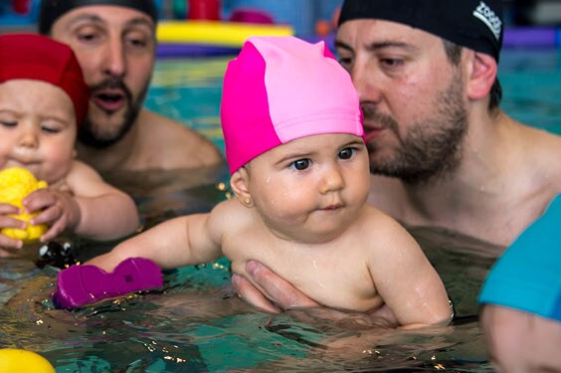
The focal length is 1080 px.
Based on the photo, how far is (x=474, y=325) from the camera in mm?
3199

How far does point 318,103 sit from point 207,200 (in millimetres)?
1933

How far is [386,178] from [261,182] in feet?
4.73

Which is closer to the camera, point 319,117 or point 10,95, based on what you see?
point 319,117

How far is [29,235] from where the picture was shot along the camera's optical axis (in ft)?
12.5

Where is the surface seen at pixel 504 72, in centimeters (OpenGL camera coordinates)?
(195, 100, -981)

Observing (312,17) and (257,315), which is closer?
(257,315)

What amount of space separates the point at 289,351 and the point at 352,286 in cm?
39

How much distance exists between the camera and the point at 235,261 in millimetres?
3521

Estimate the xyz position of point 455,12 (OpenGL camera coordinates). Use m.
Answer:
(0.60, 0.61, -3.89)

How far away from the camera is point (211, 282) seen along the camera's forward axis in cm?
377

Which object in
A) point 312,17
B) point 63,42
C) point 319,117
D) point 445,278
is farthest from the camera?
point 312,17

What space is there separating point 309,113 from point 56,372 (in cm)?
102

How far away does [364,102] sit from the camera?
153 inches

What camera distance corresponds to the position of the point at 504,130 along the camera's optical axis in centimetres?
412

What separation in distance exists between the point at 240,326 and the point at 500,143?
1409mm

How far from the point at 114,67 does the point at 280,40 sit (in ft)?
5.59

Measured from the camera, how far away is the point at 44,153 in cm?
420

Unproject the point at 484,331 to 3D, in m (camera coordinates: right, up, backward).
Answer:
(0.37, -0.27, -2.02)

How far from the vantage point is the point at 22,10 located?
10.8 metres

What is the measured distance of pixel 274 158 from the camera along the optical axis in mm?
3163

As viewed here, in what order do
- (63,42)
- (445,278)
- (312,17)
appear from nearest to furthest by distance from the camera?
1. (445,278)
2. (63,42)
3. (312,17)

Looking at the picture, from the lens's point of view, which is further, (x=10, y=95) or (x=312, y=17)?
(x=312, y=17)
